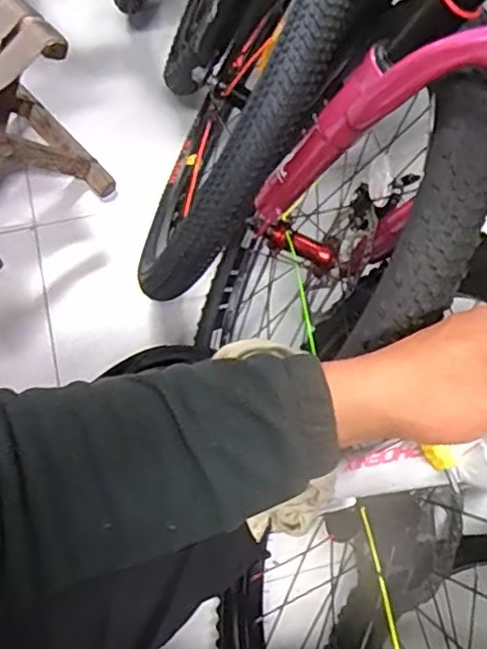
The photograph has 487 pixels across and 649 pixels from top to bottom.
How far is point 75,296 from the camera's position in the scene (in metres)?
0.938

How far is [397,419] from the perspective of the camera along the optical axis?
352 millimetres

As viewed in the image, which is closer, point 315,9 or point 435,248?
point 435,248

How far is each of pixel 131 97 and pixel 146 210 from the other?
0.232m

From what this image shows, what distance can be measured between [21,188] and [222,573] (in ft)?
2.371

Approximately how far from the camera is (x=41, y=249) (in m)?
0.987

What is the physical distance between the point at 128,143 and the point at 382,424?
0.845 meters

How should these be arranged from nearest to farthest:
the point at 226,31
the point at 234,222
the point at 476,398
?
the point at 476,398 < the point at 234,222 < the point at 226,31

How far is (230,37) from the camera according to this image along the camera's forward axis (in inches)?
28.29

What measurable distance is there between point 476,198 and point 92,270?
647mm

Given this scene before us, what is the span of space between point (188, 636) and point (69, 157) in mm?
706

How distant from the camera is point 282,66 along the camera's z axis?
0.530 metres

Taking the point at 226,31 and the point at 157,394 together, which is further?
the point at 226,31

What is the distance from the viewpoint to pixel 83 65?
1135 millimetres

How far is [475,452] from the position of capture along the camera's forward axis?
39.7cm

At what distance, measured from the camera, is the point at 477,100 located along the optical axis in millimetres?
446

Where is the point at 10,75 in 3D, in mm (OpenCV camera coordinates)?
(-289, -308, 772)

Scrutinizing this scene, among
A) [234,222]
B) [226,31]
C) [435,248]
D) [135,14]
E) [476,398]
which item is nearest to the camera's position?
[476,398]

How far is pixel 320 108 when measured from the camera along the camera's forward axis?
1.789 feet

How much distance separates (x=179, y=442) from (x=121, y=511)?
4.9cm

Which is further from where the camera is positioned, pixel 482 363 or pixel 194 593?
pixel 194 593

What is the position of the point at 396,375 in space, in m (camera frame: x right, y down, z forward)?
(0.086, 0.029, 0.358)

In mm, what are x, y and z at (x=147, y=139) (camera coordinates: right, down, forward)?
(-163, -314, 1066)
